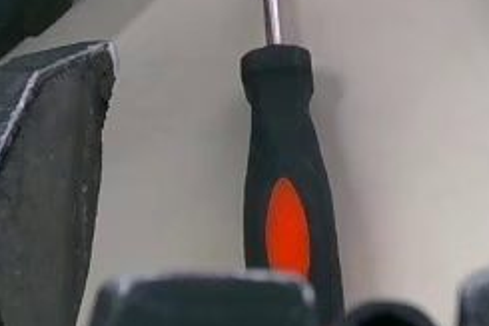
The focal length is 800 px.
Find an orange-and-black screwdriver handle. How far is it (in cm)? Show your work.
Pixel: (292, 235)
Endpoints: (244, 192), (327, 183)
Size in the image = √((327 − 244)² + (192 − 183)²) = 83 px
Actual size ≈ 2.2 cm
Distance from the camera = focal length × actual size ÷ size in the image = 800 × 2.2 ÷ 83 = 21.2 cm
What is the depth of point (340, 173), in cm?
23.4
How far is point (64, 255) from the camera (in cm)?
7.9
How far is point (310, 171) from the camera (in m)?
0.212
